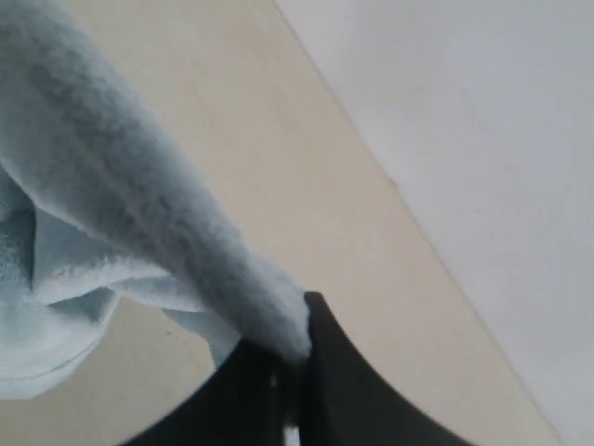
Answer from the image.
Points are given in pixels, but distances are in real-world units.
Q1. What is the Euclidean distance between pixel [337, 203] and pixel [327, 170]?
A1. 4.7 centimetres.

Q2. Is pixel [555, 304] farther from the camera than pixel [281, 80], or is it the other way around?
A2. Pixel [281, 80].

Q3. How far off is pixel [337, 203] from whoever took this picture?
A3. 56.8 centimetres.

